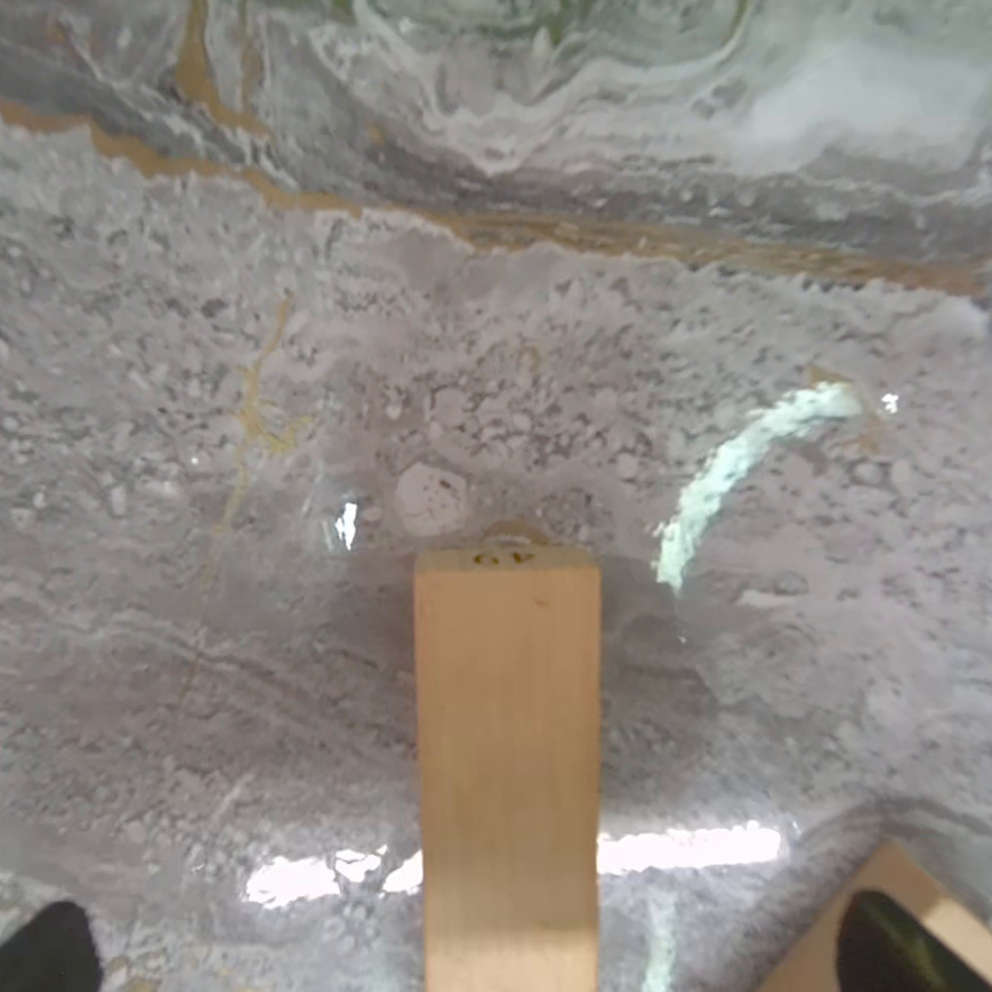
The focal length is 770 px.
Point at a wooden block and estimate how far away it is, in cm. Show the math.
Position in the image: (503, 602)
Edge pixels: (423, 834), (596, 830)
Size in the image = sqrt((596 - 423)^2 + (834 - 830)^2) = 173 px
True size: about 2.3 cm
Distance from the camera = focal length * true size / size in the image = 770 * 2.3 / 173 = 10.2 cm
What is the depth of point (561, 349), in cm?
11.0
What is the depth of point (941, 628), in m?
0.12
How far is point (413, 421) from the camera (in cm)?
11.0
